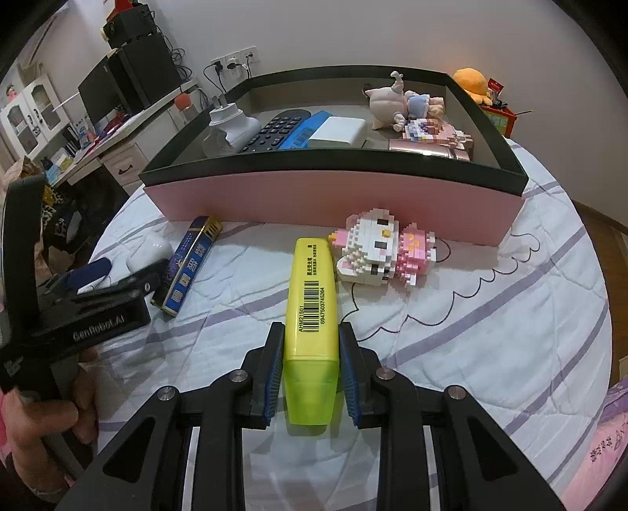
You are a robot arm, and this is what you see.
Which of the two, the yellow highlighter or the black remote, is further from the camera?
the black remote

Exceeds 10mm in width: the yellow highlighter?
yes

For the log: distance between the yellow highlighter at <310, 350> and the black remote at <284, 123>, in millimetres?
219mm

